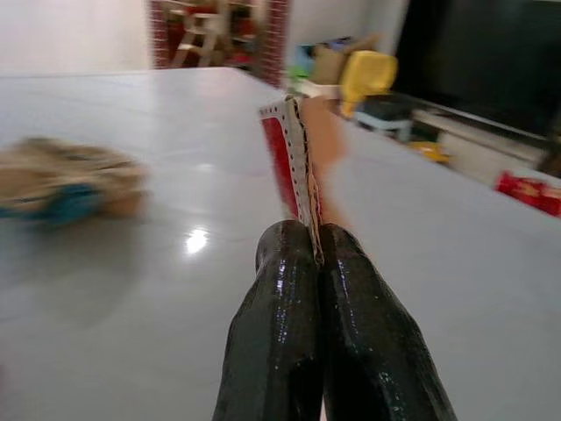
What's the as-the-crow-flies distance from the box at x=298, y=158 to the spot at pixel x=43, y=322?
approx 18.2 cm

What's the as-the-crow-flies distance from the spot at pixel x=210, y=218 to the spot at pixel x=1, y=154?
approx 17.3 cm

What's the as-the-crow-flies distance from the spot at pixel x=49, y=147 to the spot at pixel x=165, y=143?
approx 13.4 cm

